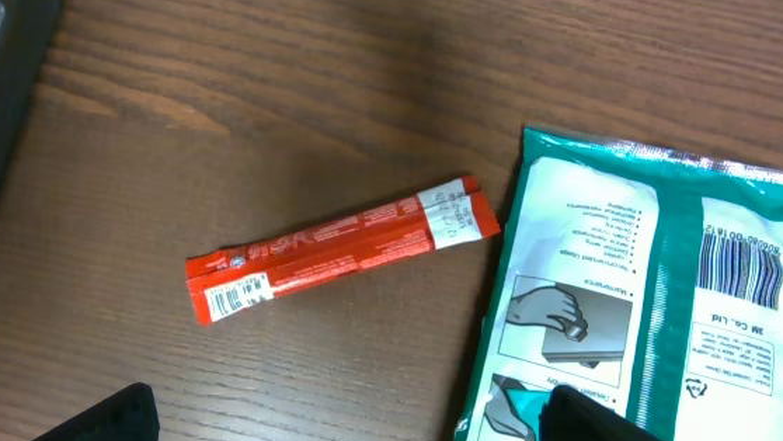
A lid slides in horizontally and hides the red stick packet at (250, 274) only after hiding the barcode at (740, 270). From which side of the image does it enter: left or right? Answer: right
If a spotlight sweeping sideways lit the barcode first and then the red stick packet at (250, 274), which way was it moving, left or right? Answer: left
